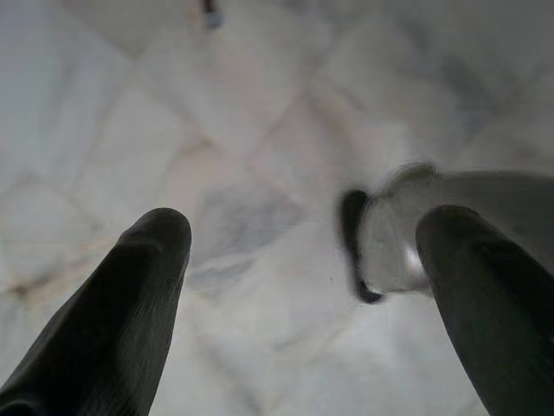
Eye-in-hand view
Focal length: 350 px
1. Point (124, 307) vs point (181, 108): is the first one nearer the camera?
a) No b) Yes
b
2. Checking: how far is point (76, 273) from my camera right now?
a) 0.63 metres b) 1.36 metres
a
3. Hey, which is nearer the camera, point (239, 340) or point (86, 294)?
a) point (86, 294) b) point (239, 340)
a
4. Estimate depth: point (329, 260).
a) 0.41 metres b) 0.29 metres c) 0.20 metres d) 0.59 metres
d
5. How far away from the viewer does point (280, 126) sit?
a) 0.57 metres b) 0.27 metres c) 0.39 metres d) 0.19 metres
a
